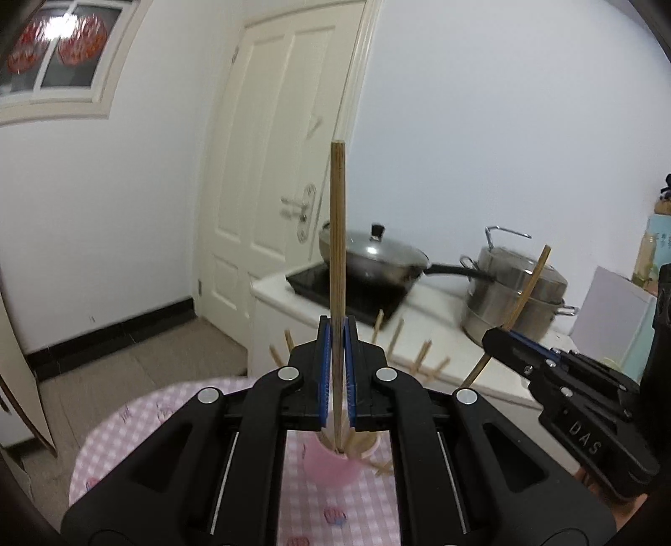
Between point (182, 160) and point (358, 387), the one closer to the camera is point (358, 387).
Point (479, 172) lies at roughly seventy-six centimetres from the camera.
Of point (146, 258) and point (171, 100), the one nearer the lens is point (171, 100).
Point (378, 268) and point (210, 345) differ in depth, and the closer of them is point (378, 268).
